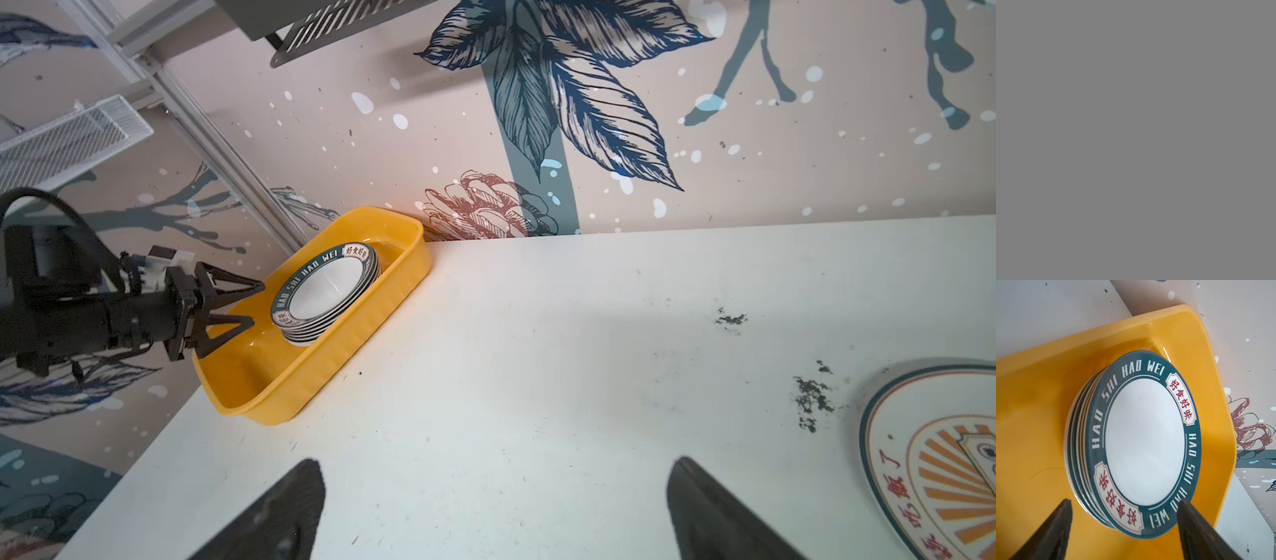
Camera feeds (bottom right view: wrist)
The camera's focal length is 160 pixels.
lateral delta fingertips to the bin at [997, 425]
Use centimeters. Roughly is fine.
10 cm left
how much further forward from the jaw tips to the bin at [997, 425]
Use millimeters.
51 mm
